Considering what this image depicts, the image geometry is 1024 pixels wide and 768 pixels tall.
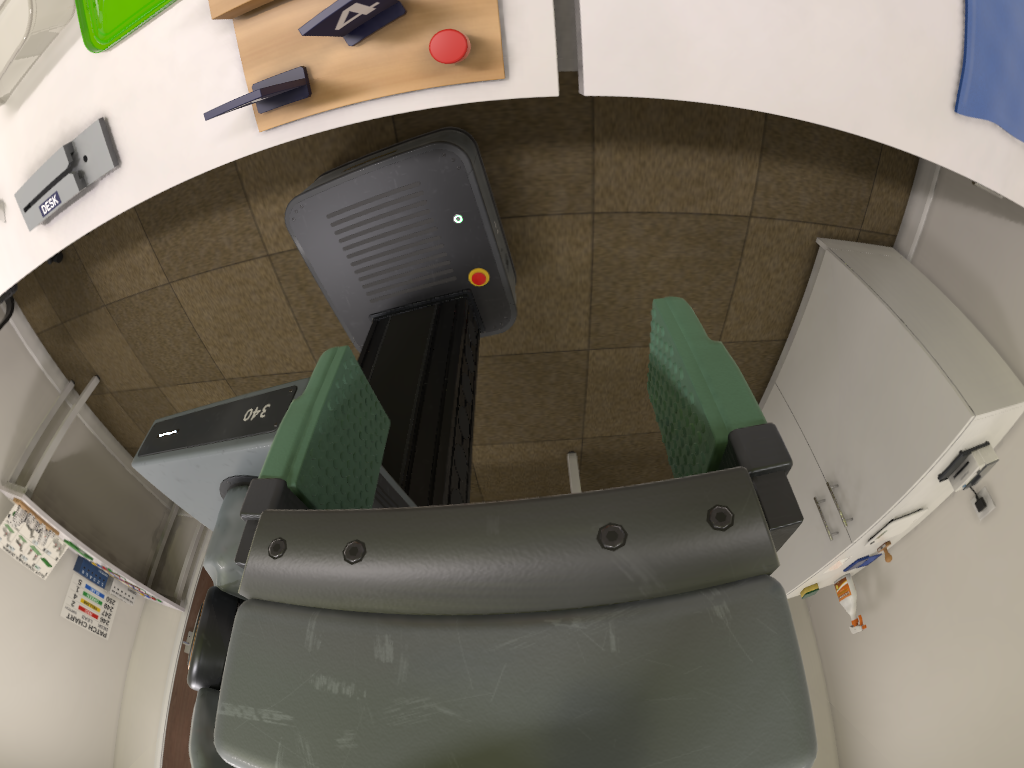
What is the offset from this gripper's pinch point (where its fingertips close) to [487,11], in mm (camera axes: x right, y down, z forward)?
(-15, -261, 82)

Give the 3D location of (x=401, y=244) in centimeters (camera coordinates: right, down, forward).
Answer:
(-24.7, -31.1, 87.2)

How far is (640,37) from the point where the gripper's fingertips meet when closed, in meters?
0.291

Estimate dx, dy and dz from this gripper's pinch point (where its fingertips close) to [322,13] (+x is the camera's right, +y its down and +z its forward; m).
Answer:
(-0.107, -0.208, 0.023)

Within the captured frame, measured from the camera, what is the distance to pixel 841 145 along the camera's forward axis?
838 millimetres

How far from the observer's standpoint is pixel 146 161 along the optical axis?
10.16 inches

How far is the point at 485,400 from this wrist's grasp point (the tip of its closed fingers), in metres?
1.471

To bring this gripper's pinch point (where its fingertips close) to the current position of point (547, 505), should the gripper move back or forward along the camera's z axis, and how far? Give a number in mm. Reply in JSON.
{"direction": "back", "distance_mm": 66}

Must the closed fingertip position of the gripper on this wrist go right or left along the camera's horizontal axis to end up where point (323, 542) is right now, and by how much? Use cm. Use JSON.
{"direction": "left", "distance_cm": 3.2}

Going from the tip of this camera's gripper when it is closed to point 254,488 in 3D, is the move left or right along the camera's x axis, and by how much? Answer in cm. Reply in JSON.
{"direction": "left", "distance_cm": 6.0}

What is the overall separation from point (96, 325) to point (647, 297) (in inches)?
93.37

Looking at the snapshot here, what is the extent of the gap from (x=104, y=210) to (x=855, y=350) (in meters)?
1.627

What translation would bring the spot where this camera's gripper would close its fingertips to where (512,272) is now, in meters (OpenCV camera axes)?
(0.004, -0.293, 0.954)

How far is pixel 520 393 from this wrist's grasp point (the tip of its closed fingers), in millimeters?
1443

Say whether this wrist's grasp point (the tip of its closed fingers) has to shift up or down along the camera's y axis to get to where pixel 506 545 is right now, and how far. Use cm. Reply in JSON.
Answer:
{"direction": "down", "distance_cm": 3.1}

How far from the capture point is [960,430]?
1.775 feet

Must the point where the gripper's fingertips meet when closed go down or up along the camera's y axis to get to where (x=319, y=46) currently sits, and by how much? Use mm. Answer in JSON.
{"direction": "up", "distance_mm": 252}

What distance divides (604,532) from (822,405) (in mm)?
1479

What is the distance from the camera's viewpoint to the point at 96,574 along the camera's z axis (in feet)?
4.555

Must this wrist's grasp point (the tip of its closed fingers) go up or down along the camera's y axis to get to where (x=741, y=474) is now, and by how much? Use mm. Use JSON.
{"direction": "down", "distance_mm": 21}
